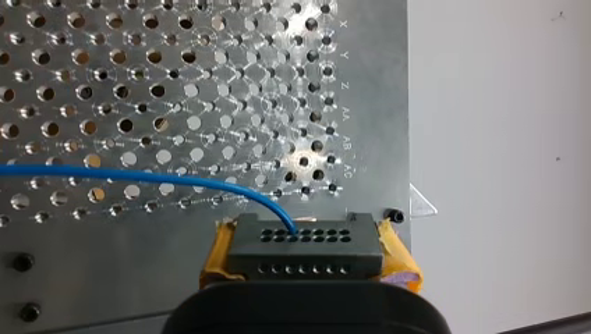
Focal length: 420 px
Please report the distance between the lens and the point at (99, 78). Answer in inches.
Its depth is about 9.7 in.

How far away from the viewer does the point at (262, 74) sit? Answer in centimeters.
Roughly 27.1 cm.

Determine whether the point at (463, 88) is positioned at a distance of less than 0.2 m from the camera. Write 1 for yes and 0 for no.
0

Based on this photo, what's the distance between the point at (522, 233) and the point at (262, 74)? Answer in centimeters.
~27.9 cm

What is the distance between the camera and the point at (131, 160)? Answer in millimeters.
Maybe 254 mm.

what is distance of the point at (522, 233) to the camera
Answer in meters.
Estimated at 0.384 m.

